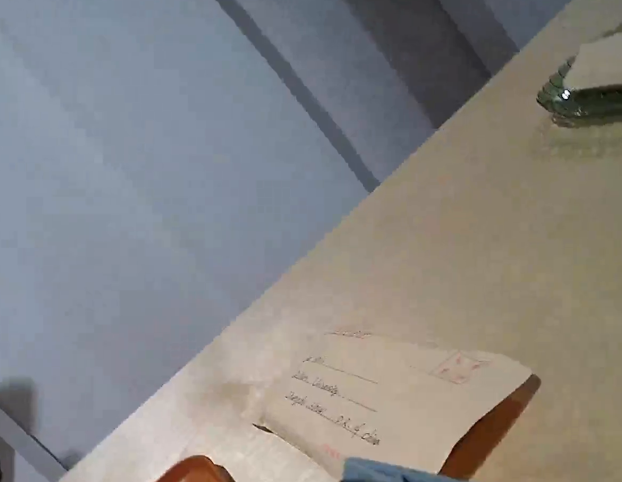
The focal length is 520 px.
Pixel (331, 342) is how far from the camera?
[a] 34 cm
[b] 21 cm
Answer:
a
What depth does the camera see pixel (60, 407) at?
[a] 88 cm
[b] 147 cm
[c] 414 cm
[d] 247 cm
Answer:
b
What is the distance between the camera and the tan envelope at (390, 393)?
[a] 26 cm
[b] 8 cm
[c] 14 cm
[d] 48 cm
Answer:
a
Give the 3D distance separating the tan envelope at (390, 393) and pixel (408, 34).
[a] 200 cm
[b] 396 cm
[c] 282 cm
Answer:
a
How far from the camera would you say pixel (532, 391) is?
[a] 24 cm
[b] 15 cm
Answer:
a
